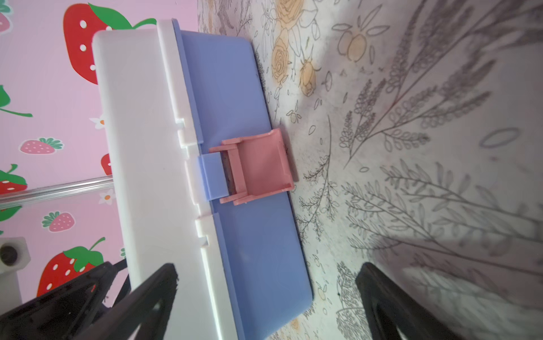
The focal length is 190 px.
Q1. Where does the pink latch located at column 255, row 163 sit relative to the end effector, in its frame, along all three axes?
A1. left by 0.009 m, then up by 0.019 m, then forward by 0.079 m

